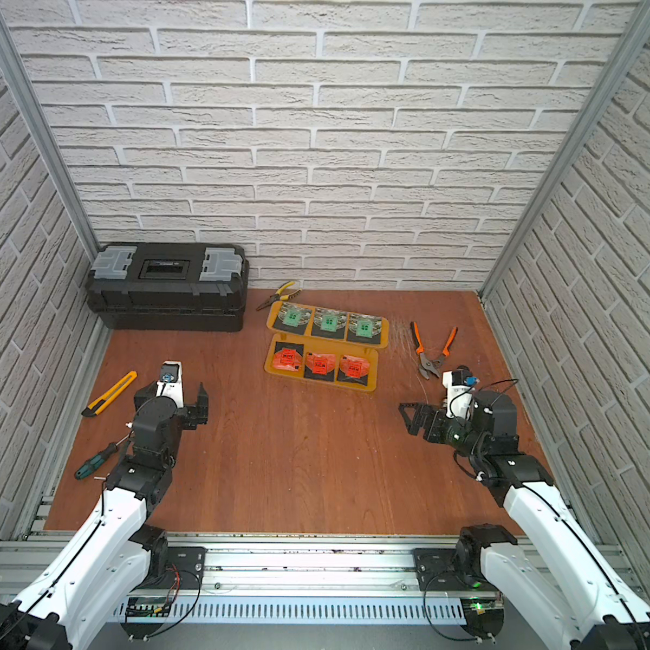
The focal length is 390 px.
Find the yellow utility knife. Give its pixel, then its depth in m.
(120, 388), 0.998 m
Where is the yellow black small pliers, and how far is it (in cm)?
(282, 293), 122.0 cm
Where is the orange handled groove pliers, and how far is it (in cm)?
(427, 367), 104.4 cm
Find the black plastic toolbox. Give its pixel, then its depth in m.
(180, 286), 1.009 m
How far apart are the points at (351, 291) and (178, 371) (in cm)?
69.3
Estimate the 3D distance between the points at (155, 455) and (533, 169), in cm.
106.2
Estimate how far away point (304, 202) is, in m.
1.04
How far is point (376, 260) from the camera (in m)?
1.19
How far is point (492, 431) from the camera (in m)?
0.63
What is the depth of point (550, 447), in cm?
97.2
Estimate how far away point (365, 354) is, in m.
1.08
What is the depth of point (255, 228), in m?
1.10
